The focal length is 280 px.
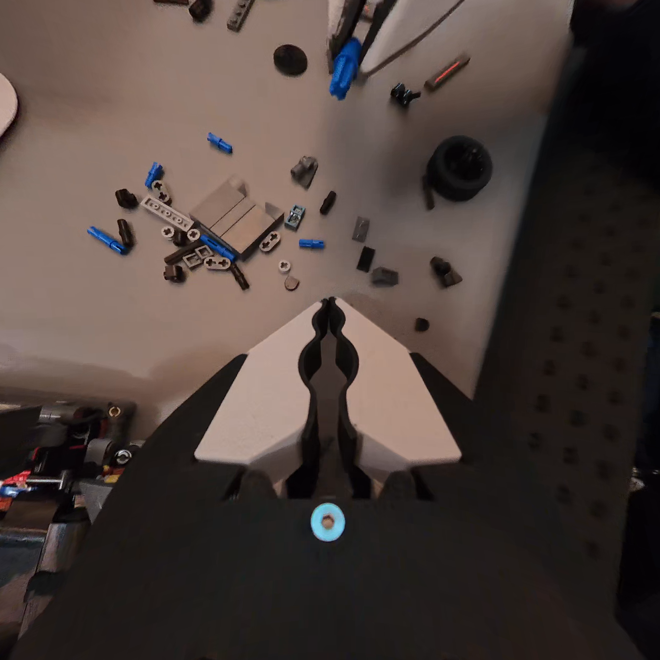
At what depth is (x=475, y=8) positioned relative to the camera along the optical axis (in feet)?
0.774

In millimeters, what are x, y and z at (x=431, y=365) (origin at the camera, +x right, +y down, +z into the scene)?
(33, 12, 90)

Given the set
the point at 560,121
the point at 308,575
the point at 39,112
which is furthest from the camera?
the point at 560,121

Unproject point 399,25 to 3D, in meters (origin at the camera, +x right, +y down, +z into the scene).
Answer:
(0.016, -0.070, 0.063)

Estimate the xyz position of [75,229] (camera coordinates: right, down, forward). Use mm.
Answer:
(-150, -59, 163)

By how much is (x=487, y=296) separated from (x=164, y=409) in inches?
8.44

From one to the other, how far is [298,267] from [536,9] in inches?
12.73

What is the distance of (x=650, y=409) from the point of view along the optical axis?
27.1 cm

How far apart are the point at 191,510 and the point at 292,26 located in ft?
1.002

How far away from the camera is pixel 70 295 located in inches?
6.17

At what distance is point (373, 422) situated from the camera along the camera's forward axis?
0.072 meters

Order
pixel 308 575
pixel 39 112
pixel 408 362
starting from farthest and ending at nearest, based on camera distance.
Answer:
pixel 39 112, pixel 408 362, pixel 308 575

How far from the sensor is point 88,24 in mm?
187

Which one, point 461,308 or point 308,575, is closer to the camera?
point 308,575

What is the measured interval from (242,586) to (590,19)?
0.297 m

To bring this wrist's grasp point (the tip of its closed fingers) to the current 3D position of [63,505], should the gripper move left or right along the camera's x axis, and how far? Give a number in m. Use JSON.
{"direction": "left", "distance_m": 0.104}

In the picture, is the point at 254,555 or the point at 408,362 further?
the point at 408,362

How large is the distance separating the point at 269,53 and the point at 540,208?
0.734 feet

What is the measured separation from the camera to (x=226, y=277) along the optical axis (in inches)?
6.70

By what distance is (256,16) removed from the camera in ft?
0.675

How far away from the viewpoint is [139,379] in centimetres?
15.4

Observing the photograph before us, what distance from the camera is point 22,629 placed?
0.095 metres

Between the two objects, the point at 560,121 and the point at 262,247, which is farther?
the point at 560,121

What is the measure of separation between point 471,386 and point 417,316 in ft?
0.186

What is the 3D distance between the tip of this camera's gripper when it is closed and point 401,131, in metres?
0.152

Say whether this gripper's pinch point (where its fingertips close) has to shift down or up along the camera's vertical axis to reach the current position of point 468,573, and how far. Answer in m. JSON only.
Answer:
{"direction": "down", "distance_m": 0.053}

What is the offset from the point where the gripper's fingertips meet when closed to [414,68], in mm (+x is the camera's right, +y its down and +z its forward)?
(66, -189, 65)
